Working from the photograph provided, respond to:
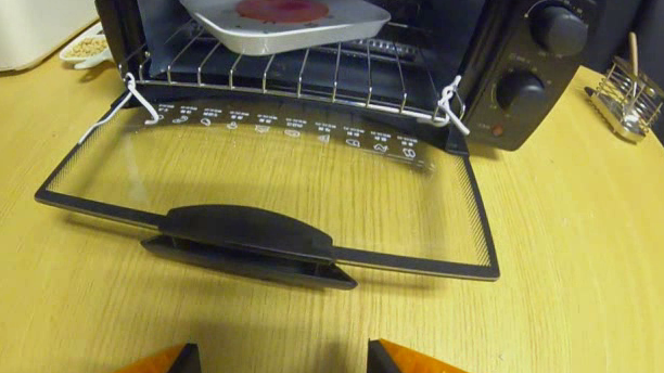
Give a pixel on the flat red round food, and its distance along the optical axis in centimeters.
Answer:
[283,8], 26.2 centimeters

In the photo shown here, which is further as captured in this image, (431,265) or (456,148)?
(456,148)

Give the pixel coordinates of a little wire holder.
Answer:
(628, 100)

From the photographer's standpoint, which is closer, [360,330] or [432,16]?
[360,330]

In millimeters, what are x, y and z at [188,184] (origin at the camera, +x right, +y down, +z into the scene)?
(-96, -2, 226)

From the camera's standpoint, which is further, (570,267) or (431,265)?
(570,267)

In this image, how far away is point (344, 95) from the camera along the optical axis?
23.9 cm

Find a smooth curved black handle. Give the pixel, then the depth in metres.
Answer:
(244, 235), 0.157 metres

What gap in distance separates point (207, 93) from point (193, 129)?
39mm

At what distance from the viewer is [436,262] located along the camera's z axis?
168 mm

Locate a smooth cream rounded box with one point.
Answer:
(27,13)

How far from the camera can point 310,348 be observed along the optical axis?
0.557 ft

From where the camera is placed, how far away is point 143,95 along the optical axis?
234 millimetres

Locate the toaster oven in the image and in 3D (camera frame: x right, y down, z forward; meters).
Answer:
(489, 77), at (0.111, -0.087, 0.220)

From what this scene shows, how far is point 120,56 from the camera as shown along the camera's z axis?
8.54 inches

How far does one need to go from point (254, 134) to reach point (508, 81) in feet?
0.633

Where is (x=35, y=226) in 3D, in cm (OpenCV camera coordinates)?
(-20.8, 2.9, 18.6)

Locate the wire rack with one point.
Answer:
[277,68]

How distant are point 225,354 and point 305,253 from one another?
0.257 ft

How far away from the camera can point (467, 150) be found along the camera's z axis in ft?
0.765

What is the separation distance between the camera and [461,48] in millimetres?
223

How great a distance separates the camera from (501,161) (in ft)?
0.973

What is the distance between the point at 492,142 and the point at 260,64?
195mm
